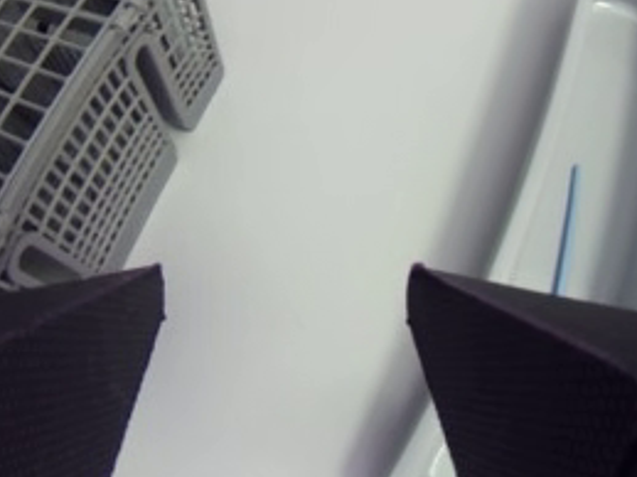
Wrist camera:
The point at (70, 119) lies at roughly 0.191 metres from the camera.
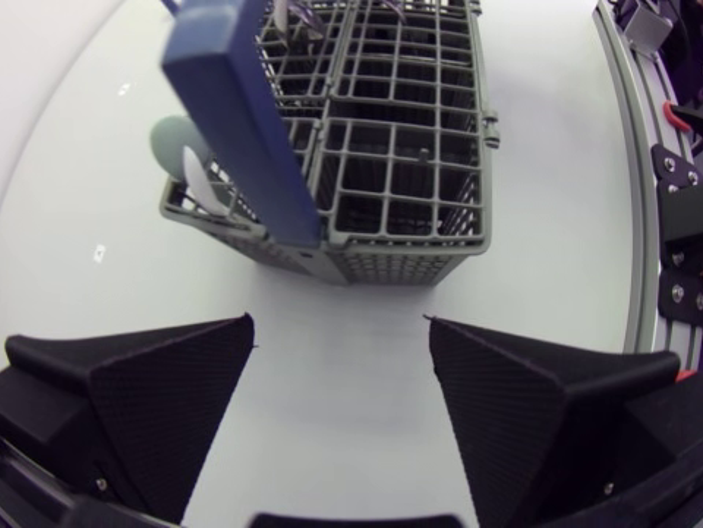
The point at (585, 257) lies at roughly 0.228 metres from the camera.
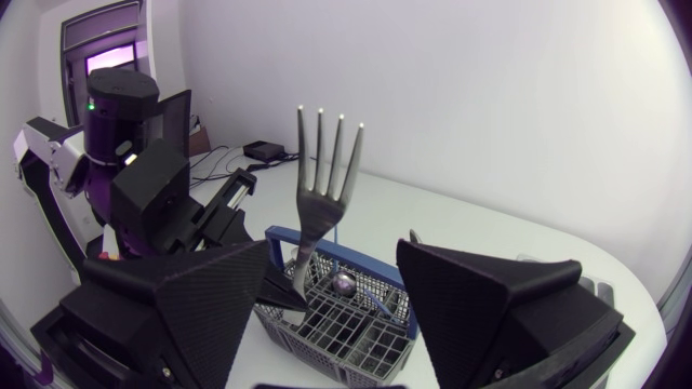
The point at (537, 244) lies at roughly 0.463 metres from the camera.
